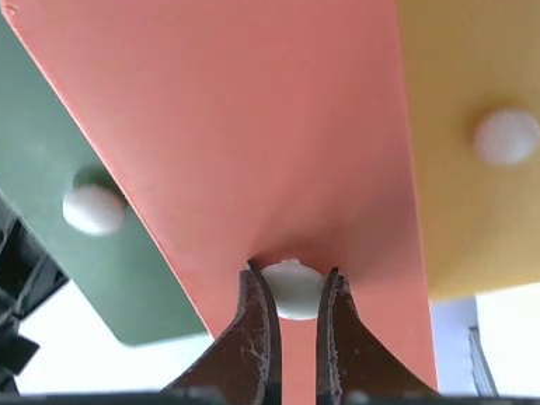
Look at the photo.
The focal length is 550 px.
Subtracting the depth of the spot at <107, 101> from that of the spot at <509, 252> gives 108 mm.
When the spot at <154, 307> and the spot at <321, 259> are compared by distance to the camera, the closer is the spot at <321, 259>.
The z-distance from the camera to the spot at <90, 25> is 98 mm.
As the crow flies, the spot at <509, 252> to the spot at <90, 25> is 182 mm.
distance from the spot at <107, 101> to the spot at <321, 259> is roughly 63 mm
